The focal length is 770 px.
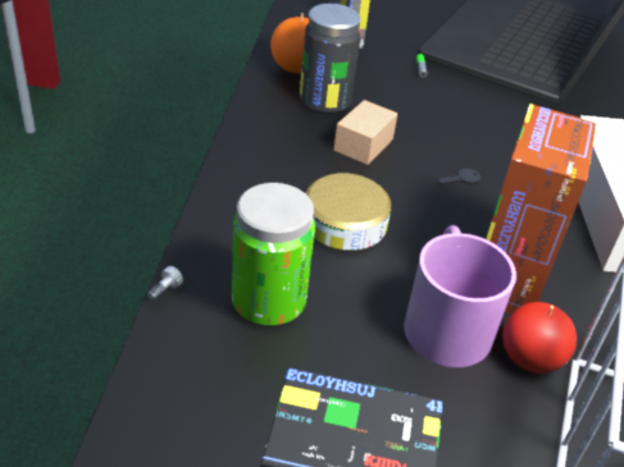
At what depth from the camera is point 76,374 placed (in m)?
1.730

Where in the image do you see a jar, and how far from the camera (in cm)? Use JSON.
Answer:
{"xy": [272, 253], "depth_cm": 60.0}

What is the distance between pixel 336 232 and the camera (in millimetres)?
723

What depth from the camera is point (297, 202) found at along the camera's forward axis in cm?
61.4

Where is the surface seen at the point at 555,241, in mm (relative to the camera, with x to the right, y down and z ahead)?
(202, 6, 629)

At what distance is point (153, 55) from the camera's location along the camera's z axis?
9.141 ft

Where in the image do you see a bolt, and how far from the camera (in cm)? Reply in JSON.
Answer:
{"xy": [168, 280], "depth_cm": 67.6}

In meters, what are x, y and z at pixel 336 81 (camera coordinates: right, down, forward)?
(0.028, -0.177, 0.883)

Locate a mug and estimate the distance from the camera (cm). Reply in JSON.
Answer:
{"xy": [451, 316], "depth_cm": 60.8}

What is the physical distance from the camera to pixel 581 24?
1138 millimetres

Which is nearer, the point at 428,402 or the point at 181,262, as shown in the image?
the point at 428,402

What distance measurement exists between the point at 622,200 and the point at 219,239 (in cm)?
39.0

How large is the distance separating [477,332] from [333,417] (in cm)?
23.9

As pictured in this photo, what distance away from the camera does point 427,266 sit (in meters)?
0.657

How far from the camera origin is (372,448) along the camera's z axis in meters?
0.402

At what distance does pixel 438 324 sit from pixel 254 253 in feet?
0.523

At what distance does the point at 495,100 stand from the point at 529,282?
381mm

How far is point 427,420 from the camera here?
0.417 m
